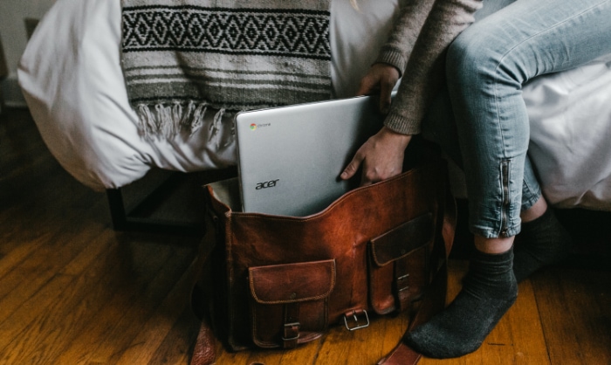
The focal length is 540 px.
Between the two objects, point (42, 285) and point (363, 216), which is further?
point (42, 285)

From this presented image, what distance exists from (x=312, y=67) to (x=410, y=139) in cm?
24

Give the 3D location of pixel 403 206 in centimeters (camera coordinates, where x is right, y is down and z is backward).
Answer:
(18, 4, -97)

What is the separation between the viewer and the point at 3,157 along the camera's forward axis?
1767 mm

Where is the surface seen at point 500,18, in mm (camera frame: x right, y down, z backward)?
(319, -267, -874)

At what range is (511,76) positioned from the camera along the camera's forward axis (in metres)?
0.85

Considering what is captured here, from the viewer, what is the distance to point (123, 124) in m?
1.09

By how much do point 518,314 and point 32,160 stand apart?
153cm

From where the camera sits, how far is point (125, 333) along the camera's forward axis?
3.32 ft

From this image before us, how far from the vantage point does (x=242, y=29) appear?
3.41ft

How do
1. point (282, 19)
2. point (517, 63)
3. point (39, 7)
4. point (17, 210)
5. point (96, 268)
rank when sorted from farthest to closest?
point (39, 7) > point (17, 210) > point (96, 268) > point (282, 19) > point (517, 63)

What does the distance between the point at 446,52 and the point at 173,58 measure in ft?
1.77

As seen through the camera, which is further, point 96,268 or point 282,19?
point 96,268

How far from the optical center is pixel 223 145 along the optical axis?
3.63 ft

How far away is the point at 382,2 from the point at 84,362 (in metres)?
0.87

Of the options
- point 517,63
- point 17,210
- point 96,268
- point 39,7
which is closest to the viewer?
point 517,63

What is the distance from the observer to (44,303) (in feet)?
3.59

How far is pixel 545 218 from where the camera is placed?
1033 mm

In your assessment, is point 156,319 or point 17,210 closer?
point 156,319

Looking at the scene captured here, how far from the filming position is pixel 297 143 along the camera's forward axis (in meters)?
0.91

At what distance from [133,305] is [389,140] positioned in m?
0.61

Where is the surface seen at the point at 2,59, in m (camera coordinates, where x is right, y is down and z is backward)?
(-1.22, -0.49, -2.15)

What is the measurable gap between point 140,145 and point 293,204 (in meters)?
0.38
